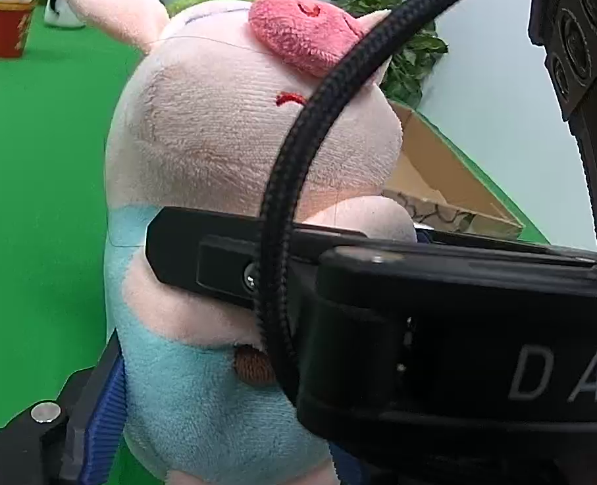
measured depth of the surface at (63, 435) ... 3 inches
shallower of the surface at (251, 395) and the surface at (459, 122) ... the surface at (251, 395)
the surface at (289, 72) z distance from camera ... 4 inches
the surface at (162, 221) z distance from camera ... 4 inches
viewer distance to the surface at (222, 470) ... 4 inches
